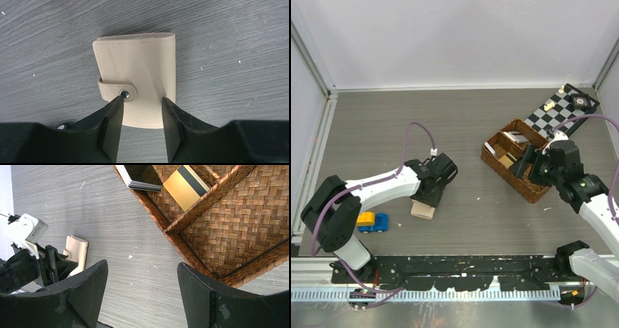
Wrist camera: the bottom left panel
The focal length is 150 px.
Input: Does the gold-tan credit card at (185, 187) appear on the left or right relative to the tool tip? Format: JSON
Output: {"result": "right"}
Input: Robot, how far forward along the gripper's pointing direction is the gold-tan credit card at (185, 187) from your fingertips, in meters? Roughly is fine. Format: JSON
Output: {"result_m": 0.16}
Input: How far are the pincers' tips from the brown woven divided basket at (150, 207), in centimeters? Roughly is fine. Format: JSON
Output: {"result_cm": 12}
